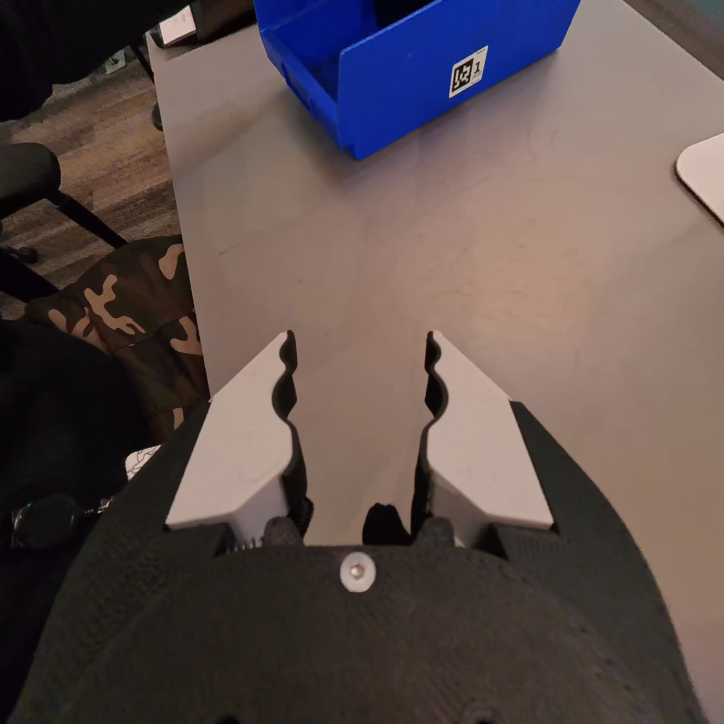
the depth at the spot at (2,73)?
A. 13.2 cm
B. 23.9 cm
B.
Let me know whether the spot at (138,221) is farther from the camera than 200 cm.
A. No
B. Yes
A.
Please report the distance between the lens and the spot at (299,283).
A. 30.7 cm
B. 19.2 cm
A.
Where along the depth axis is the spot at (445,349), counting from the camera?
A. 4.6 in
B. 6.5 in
A.
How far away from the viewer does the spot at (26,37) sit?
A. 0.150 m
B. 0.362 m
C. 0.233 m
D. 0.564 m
C.
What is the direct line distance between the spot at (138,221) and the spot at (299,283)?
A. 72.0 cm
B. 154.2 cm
B.
